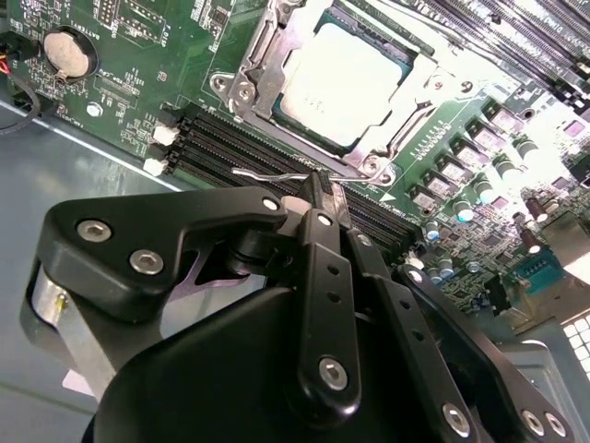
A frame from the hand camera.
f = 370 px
**Question:** Suppose the image is cut in two down the middle and only the right piece is saved. Is the coin battery at 70,53 in the saved piece?
**Answer:** no

**Question:** Suppose the cpu at 343,79 gets towed away from the coin battery at 70,53. Which side of the cpu at 343,79 is at the back, right or left?
**Answer:** left

